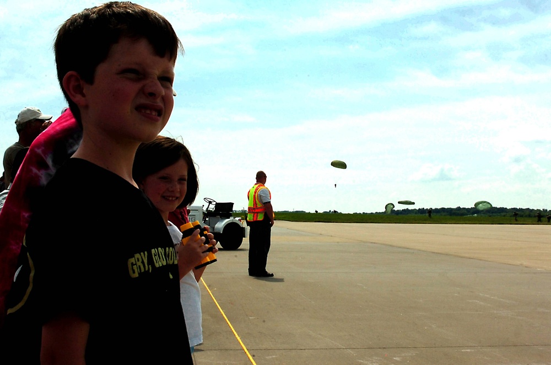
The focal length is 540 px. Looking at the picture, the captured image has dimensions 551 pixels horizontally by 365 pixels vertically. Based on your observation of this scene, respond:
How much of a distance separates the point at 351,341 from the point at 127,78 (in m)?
4.41

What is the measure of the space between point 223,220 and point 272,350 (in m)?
10.0

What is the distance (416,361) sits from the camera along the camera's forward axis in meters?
4.55

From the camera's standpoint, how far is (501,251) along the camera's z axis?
1487 cm

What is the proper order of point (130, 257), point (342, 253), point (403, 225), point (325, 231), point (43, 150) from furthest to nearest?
point (403, 225), point (325, 231), point (342, 253), point (43, 150), point (130, 257)

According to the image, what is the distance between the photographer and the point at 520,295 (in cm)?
775

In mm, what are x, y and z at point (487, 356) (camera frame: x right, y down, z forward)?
(1870, 1535, 4734)

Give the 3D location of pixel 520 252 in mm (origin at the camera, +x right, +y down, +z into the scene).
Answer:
(6762, 1920, 14773)

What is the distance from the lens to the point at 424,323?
5902 millimetres

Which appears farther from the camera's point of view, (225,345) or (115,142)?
(225,345)

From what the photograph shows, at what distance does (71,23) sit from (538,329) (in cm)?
590

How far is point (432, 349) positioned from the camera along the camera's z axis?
491 centimetres

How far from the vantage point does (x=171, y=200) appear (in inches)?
92.3

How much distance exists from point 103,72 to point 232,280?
782 cm

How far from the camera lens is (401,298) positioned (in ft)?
24.1

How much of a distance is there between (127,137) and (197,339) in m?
1.38

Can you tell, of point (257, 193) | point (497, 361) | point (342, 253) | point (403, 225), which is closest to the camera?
point (497, 361)

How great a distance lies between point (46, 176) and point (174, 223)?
1357 mm

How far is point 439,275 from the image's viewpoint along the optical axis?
9.73 m

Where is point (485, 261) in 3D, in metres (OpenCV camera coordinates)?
(4.75, 1.79, 12.14)

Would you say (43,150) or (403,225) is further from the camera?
(403,225)

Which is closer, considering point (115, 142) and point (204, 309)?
point (115, 142)

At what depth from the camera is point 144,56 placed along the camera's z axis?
1.28 metres
